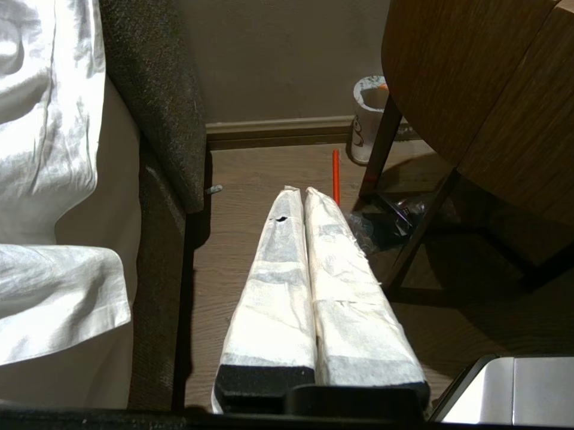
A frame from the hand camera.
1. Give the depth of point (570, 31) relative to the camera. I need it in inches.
8.9 in
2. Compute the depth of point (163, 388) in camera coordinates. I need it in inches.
20.9 in
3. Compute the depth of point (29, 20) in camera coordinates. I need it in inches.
10.4 in
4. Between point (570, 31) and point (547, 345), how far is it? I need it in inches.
26.8 in
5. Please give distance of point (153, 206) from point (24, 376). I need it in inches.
12.6 in
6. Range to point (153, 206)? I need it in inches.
20.9 in
